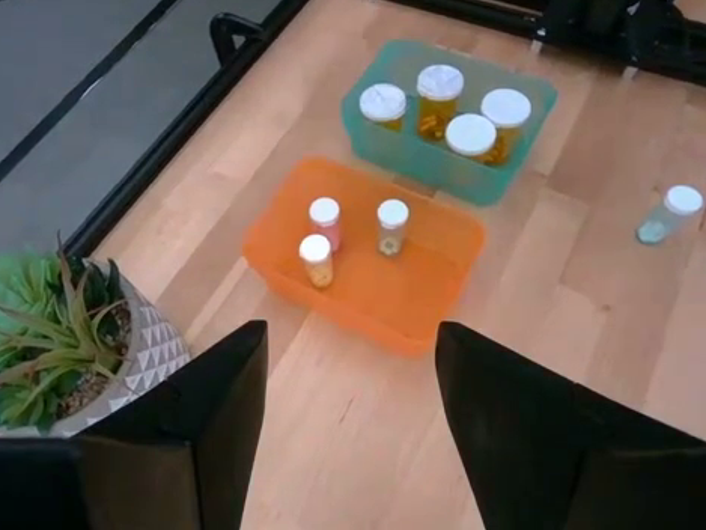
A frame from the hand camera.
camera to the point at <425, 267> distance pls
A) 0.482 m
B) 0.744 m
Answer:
A
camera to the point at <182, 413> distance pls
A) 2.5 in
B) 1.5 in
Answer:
A
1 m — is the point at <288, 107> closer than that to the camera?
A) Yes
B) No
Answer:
A
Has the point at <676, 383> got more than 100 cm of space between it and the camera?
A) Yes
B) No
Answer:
B
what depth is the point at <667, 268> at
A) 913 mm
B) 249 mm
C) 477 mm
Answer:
C
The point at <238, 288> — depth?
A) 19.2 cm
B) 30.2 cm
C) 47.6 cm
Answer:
C
